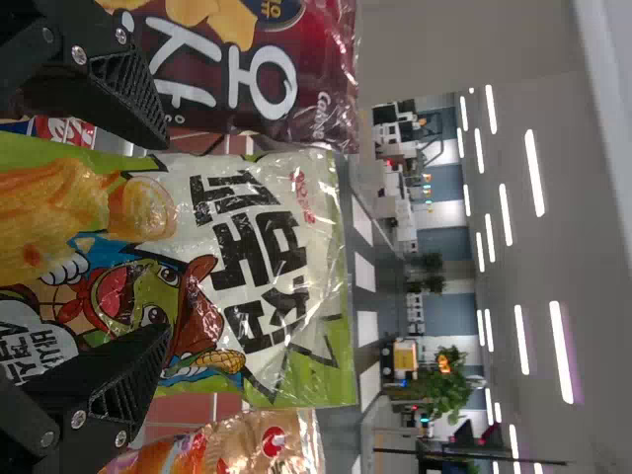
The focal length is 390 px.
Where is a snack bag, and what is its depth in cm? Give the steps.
Pixel: (220, 247)
Opposite edges: (171, 392), (183, 155)
Span in pixels = √((183 - 171)² + (392 - 155)²) = 237 px
Physical span ≈ 13.3 cm
Distance = focal length · physical span / span in pixels = 390 · 13.3 / 237 = 21.9 cm
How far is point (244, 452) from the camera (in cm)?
20.2
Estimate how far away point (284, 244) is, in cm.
21.9
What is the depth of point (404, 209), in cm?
779.7
